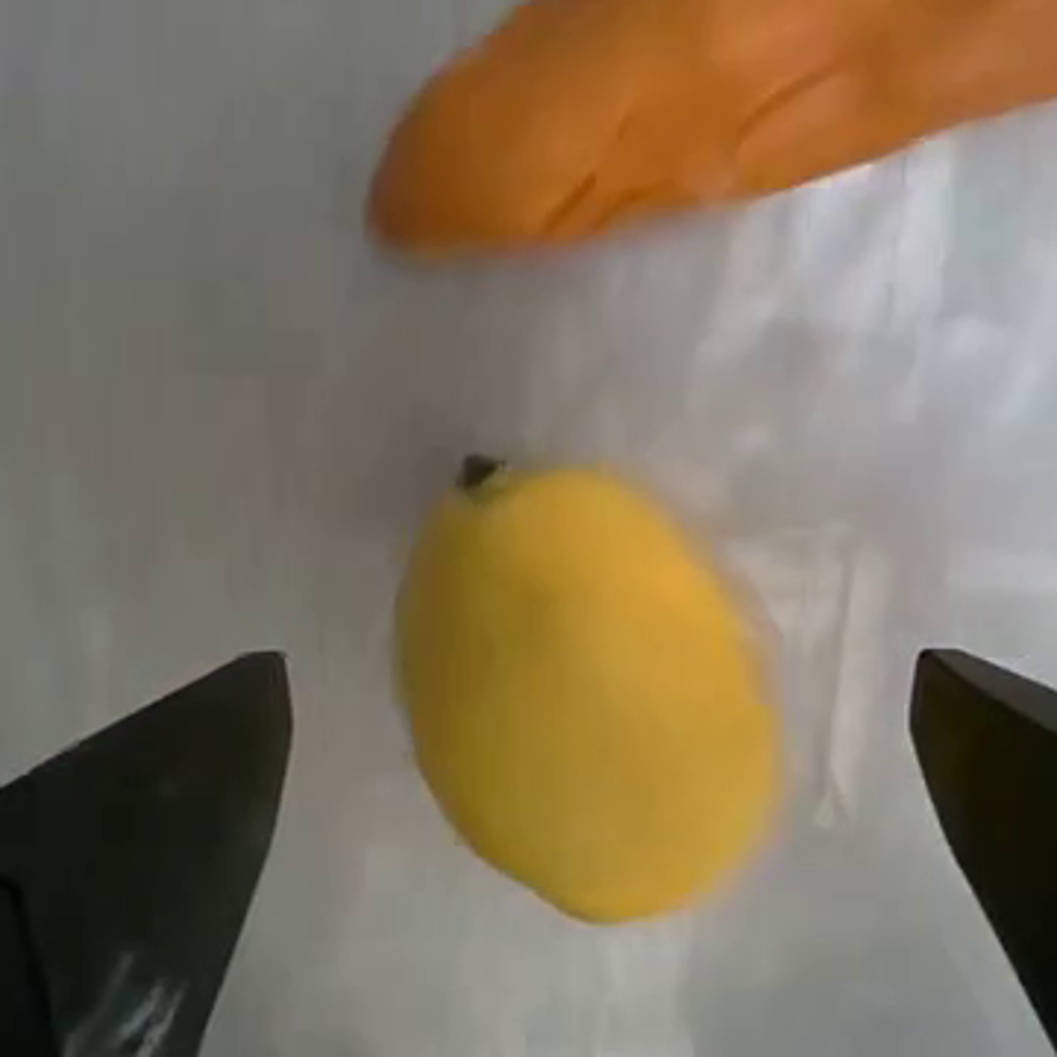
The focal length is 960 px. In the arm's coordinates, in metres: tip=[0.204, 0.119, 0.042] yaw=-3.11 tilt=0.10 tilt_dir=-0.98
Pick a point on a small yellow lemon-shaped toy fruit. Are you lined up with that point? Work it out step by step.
Small yellow lemon-shaped toy fruit: at (585, 697)
Spot straight below the gripper: (596, 656)
Error right in the image ≈ -0.001 m
Error up in the image ≈ -0.005 m
Image right, in the arm's axes = (cos(yaw), sin(yaw)) = (cos(-3.11), sin(-3.11)) = (-1.000, -0.032)
Image up, in the arm's axes = (-sin(yaw), cos(yaw)) = (0.032, -1.000)
Move = error right × image right + error up × image up = -0.001 × (-1.000, -0.032) + (-0.005) × (0.032, -1.000) = (0.001, 0.005) m
New position = tip + move = (0.204, 0.119) + (0.001, 0.005) = (0.205, 0.124) m
Distance to move = √(0.001² + 0.005²) = 0.005 m
Lined up (within 0.02 m)? 0.005 < 0.02, so yes
